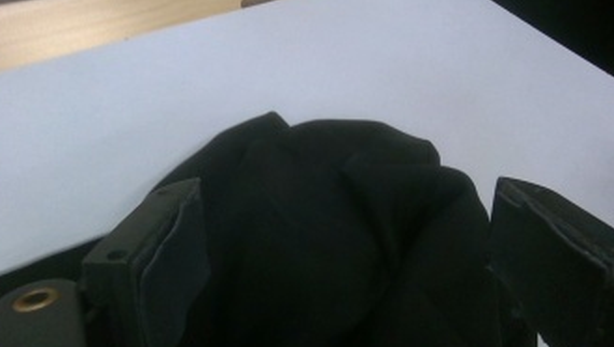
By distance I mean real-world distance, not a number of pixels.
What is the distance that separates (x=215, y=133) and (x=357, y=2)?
235 millimetres

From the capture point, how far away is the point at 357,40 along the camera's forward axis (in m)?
0.37

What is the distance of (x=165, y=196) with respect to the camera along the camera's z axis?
90 millimetres

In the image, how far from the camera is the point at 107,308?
2.50 inches

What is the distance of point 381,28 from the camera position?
389 millimetres

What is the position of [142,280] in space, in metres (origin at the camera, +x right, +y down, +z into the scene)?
(-0.027, 0.017, 0.065)

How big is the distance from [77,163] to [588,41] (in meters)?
0.60

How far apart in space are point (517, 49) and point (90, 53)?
406mm

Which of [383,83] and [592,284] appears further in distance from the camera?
[383,83]

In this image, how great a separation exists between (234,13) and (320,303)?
26.3cm

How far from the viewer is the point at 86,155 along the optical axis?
0.749ft

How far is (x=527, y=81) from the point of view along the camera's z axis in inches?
15.48

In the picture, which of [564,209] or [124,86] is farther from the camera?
[124,86]

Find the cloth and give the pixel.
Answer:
[323, 235]

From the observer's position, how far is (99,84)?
0.865ft

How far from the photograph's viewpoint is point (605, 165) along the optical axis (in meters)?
0.34

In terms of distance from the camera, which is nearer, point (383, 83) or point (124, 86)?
point (124, 86)

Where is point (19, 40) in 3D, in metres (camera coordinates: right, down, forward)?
(-0.212, -0.098, 0.298)
